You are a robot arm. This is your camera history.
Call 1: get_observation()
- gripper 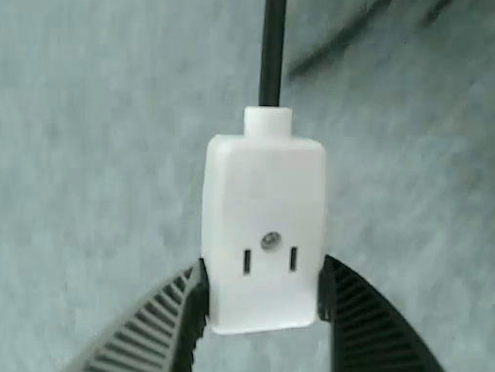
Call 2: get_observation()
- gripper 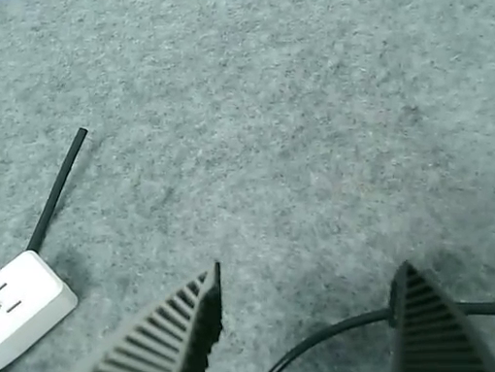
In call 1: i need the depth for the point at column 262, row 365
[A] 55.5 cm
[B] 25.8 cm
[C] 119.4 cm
[B]

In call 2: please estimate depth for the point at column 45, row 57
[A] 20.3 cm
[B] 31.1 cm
[B]

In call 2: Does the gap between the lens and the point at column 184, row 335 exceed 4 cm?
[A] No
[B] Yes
[B]

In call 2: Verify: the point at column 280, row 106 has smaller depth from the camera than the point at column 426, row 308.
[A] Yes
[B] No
[B]

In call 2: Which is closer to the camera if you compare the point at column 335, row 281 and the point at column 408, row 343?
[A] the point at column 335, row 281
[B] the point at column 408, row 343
[B]

